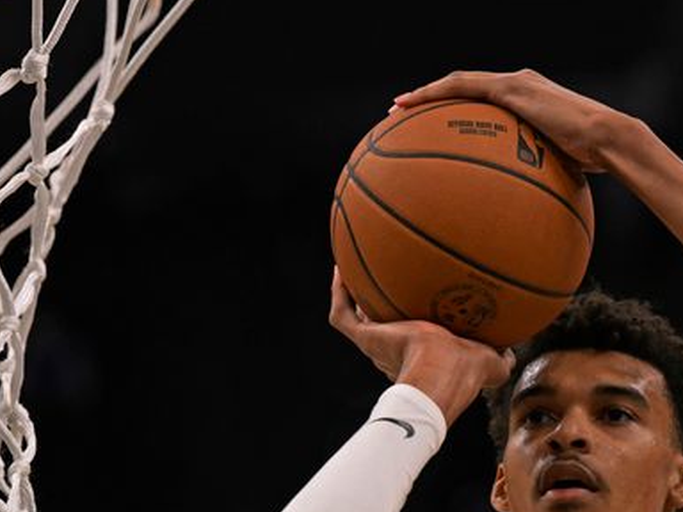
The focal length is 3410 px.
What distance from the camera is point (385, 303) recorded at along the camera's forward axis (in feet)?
15.0

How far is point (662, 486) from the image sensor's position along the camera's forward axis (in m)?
5.19

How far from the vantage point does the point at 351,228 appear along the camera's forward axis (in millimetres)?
4627

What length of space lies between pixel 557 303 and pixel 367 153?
35 centimetres

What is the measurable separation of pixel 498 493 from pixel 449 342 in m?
1.01

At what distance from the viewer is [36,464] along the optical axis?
14.9 metres

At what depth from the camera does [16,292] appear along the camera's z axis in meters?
5.10

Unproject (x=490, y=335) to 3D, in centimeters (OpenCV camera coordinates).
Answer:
(20, 10, 452)

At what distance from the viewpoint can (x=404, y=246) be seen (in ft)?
14.7

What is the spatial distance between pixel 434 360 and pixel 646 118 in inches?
530

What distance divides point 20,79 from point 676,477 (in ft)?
4.00

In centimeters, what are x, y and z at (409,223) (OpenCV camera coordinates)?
(9, -4, 447)

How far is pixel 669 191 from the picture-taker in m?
4.65

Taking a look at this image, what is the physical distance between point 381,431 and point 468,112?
1.88 ft

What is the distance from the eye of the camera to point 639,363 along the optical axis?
17.6 feet

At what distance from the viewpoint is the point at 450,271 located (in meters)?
4.44

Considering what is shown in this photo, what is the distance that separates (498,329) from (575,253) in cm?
17

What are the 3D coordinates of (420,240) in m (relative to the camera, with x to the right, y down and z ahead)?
(0.10, -0.02, 4.44)
